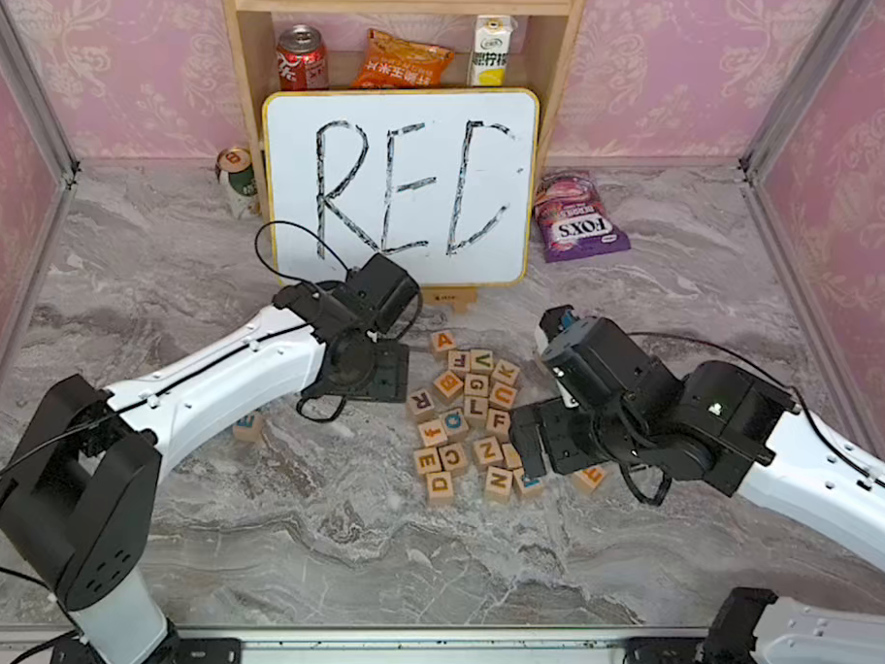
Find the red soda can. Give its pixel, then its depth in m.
(301, 50), 0.912 m
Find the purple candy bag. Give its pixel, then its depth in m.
(574, 220), 1.108 m
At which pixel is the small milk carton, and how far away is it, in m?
(493, 36), 0.896 m
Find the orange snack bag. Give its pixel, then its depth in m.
(387, 61), 0.995 m
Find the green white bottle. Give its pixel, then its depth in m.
(236, 169), 1.074 m
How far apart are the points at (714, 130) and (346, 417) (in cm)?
78.5
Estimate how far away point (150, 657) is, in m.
0.644
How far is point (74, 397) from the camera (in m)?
0.475
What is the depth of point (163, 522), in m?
0.861
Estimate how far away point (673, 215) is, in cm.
116.5
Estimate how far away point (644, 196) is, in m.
1.190
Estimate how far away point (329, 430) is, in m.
0.932
